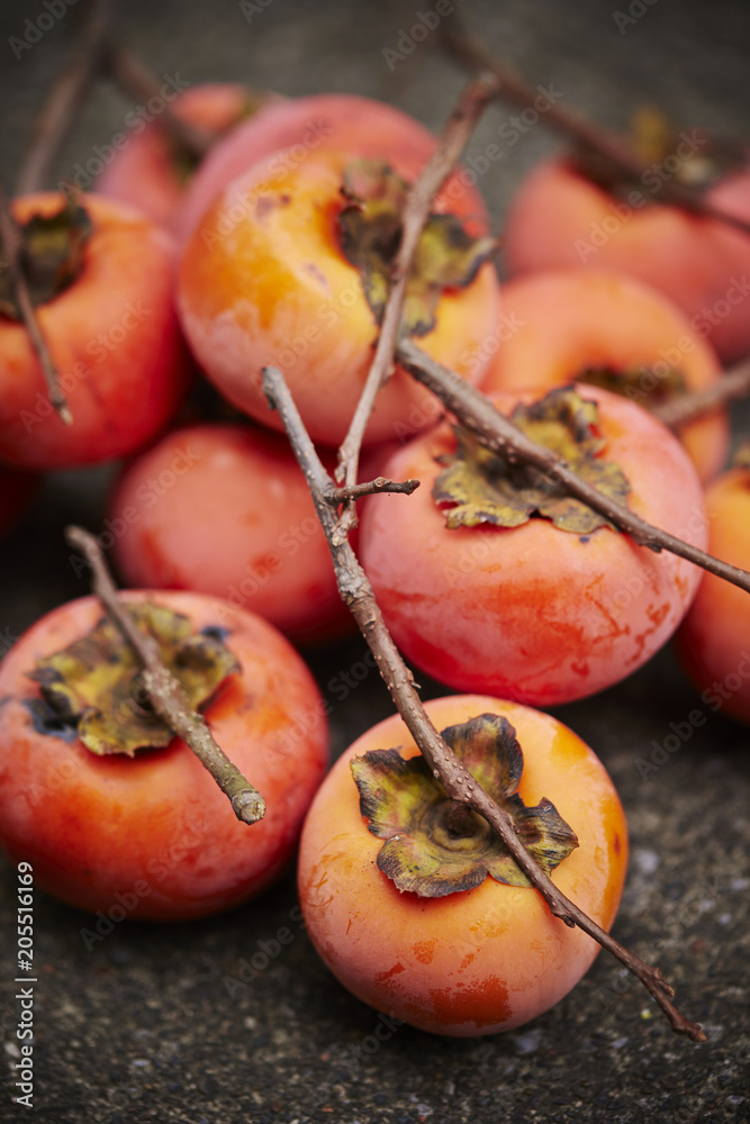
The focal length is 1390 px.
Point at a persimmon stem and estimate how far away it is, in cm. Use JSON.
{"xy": [421, 721], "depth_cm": 26.0}
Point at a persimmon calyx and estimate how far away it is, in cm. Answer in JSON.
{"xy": [430, 808], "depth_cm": 27.6}
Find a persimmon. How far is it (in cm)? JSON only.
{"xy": [525, 561], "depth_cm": 28.7}
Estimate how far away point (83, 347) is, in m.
0.33
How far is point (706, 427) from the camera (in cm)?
37.4
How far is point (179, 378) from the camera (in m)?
0.35
